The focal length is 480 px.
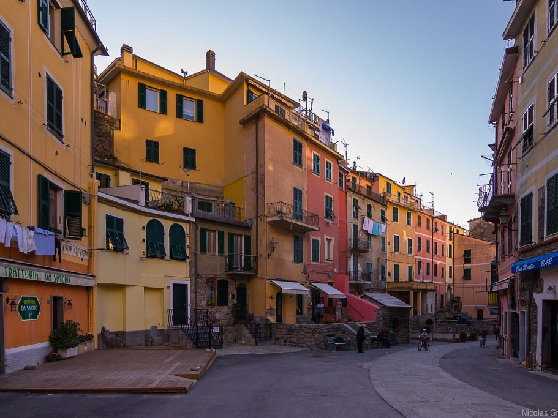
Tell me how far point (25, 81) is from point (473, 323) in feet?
174

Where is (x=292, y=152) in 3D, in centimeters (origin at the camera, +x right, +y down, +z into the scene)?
(92, -385, 3255)

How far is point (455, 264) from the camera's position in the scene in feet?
216

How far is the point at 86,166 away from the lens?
1877 cm

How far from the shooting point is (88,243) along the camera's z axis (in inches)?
731

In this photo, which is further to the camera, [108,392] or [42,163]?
[42,163]

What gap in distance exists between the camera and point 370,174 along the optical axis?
165 feet

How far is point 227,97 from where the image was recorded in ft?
108

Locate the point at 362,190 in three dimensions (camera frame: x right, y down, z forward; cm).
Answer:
(797, -182, 4576)

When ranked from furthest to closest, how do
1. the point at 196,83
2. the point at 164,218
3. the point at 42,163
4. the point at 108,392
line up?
the point at 196,83, the point at 164,218, the point at 42,163, the point at 108,392

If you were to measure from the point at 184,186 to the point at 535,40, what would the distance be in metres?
20.7

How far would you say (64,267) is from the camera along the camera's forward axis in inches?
635

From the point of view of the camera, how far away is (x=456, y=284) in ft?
216

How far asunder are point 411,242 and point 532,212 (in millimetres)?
37054

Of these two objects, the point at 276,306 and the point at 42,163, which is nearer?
the point at 42,163

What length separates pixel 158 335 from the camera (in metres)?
22.2

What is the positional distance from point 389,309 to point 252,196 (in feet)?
51.3

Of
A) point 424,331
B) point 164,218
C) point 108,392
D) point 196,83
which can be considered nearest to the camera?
point 108,392

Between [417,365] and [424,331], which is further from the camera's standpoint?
[424,331]

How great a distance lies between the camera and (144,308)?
2237 cm

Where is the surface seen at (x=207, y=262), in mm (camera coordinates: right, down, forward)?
(-3971, 2950, 26330)

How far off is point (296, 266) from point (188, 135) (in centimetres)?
1127

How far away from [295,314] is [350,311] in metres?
6.17
